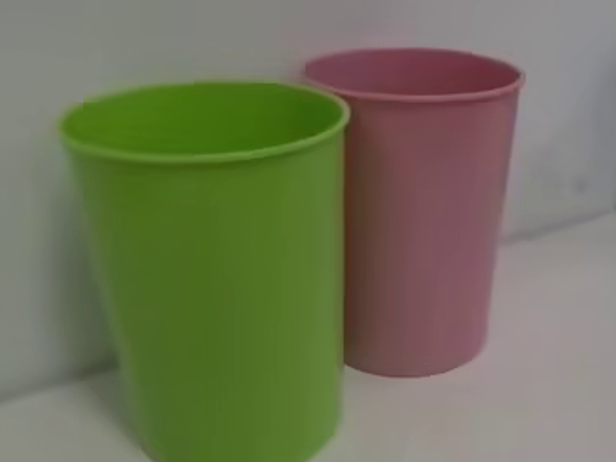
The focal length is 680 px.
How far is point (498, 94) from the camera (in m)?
0.441
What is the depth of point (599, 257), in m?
0.728
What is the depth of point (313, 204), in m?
0.374
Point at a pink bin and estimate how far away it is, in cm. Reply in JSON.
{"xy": [419, 221], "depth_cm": 47.5}
